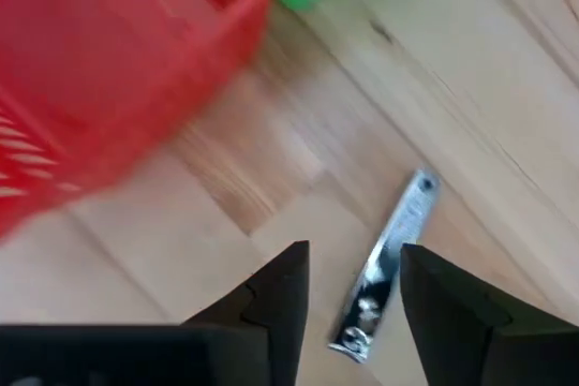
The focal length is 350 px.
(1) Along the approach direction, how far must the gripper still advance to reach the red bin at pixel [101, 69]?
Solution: ~5.1 cm
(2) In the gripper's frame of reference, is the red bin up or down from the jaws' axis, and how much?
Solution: up 5.4 cm
